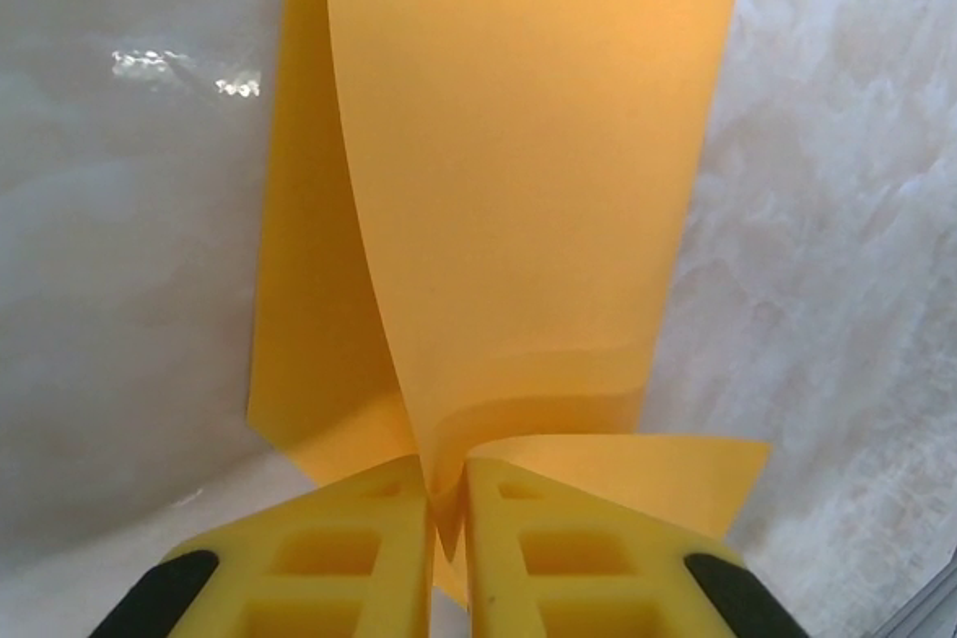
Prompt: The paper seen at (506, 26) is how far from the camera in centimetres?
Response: Its depth is about 10.1cm.

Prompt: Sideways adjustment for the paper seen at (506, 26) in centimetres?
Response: Just about 0.8cm right.

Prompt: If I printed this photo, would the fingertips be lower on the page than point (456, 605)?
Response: No.

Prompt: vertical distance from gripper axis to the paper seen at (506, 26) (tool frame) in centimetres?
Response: I'd say 6.0cm up.

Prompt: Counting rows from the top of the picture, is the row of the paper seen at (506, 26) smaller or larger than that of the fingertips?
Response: The row number is smaller for the paper seen at (506, 26).

